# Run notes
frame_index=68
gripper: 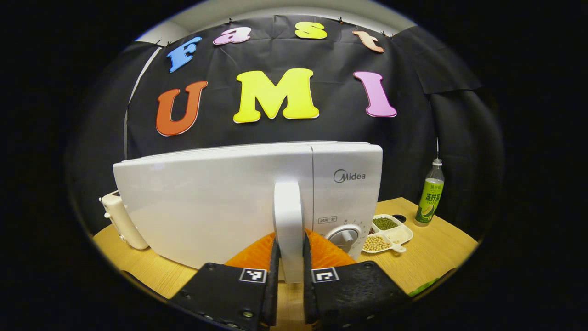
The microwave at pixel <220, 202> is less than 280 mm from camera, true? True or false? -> True.
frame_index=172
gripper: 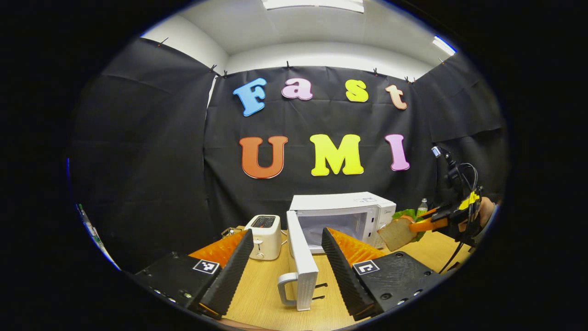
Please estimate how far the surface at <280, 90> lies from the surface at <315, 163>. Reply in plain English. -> The distance is about 622 mm.
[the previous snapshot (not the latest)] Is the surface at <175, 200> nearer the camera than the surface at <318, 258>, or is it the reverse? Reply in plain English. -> It looks like the surface at <318, 258> is nearer.
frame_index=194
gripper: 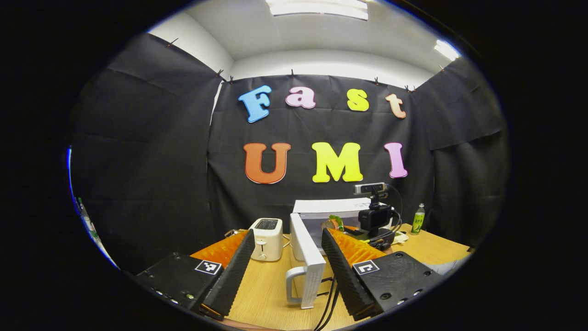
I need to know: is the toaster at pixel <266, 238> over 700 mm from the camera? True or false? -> False.
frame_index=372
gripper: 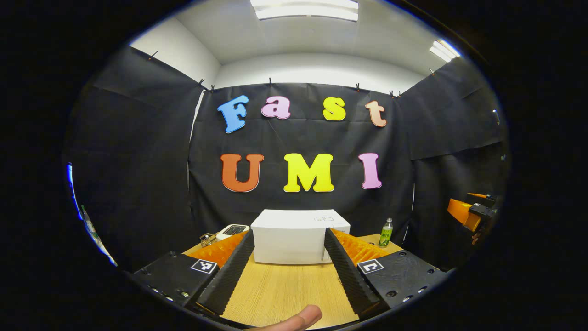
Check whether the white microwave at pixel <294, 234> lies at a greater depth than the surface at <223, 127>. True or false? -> False.
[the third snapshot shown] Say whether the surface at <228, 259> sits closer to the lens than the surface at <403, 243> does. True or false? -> True.
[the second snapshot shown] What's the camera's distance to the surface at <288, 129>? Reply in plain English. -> Looks like 901 mm.
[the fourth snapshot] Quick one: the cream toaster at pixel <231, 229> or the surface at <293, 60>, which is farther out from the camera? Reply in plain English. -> The more distant is the surface at <293, 60>.
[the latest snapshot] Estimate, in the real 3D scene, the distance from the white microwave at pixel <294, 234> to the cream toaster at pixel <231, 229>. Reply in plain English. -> I'd say 328 mm.
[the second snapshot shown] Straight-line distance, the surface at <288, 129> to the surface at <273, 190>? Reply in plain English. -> My estimate is 446 mm.
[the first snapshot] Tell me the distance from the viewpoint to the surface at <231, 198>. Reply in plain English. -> It's roughly 120 mm from the lens.
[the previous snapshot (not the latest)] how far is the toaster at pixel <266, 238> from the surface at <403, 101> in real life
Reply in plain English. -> I get 1532 mm.
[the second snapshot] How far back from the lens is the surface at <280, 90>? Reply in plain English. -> The surface at <280, 90> sits about 908 mm away.
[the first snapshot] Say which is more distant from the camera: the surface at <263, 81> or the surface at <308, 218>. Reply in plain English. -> That would be the surface at <263, 81>.
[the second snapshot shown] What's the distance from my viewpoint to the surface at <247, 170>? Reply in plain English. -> The depth is 882 mm.
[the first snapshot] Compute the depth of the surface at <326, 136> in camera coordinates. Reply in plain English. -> Maybe 517 mm.
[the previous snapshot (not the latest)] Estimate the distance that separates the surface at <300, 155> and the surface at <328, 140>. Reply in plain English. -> 219 mm
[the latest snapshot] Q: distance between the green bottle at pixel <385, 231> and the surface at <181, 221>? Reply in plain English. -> Approximately 1271 mm.
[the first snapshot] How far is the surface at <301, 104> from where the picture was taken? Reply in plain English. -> Around 509 mm.
